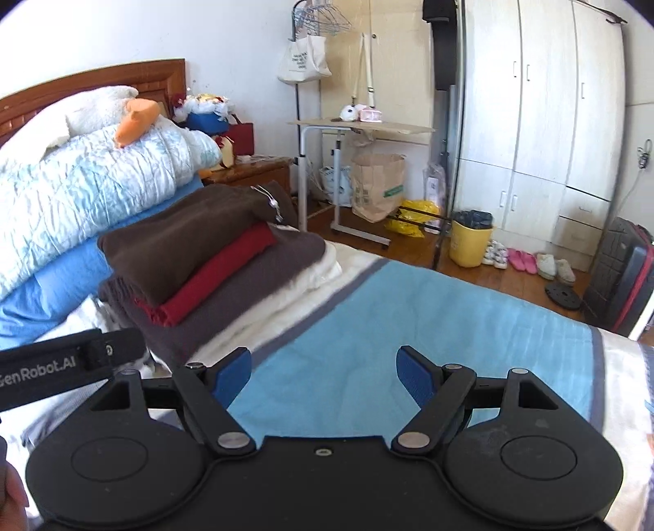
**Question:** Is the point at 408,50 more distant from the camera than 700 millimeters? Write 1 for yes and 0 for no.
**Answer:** 1

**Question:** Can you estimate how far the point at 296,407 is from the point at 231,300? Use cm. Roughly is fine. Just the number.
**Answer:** 17

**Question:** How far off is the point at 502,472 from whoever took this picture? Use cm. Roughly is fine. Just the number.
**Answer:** 4

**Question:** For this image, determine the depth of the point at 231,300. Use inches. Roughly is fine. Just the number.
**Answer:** 16

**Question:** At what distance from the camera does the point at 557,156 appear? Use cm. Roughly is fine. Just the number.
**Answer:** 121

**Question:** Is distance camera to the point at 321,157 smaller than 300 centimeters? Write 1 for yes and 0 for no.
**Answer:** 1

